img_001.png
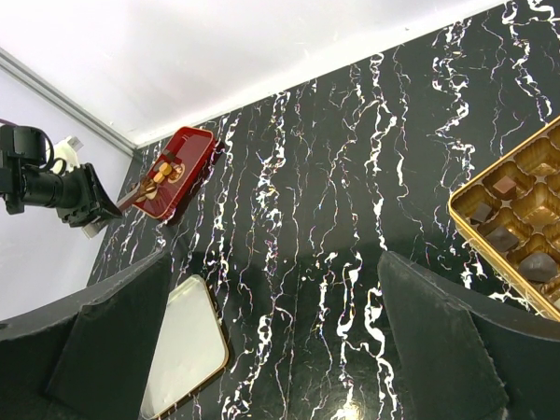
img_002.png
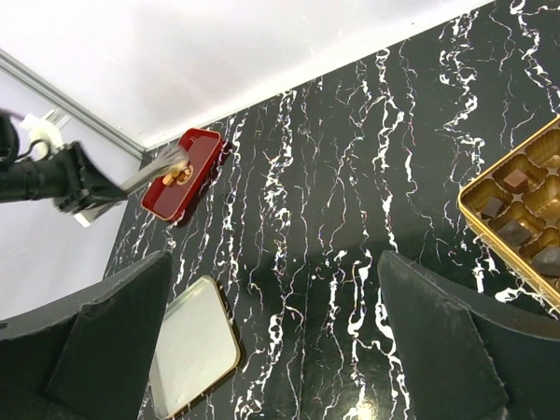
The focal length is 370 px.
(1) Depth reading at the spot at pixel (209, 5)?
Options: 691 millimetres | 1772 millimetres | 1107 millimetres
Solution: 691 millimetres
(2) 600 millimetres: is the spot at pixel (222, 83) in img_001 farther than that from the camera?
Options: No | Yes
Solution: Yes
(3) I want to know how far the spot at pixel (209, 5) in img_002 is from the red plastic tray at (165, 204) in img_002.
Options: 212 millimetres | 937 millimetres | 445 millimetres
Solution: 445 millimetres
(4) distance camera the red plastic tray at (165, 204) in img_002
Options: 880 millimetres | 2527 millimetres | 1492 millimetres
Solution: 880 millimetres
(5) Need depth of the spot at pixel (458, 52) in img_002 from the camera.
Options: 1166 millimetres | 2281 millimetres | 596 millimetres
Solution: 596 millimetres
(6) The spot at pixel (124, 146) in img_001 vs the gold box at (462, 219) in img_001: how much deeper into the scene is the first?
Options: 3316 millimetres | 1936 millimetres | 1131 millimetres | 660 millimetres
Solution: 660 millimetres
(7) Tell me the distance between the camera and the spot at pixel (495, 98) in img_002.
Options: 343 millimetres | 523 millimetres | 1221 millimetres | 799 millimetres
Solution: 523 millimetres
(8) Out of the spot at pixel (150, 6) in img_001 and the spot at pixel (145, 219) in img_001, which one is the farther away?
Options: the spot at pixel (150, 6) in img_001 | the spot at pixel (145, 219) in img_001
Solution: the spot at pixel (145, 219) in img_001
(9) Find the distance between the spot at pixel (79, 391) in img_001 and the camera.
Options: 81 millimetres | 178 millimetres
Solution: 81 millimetres
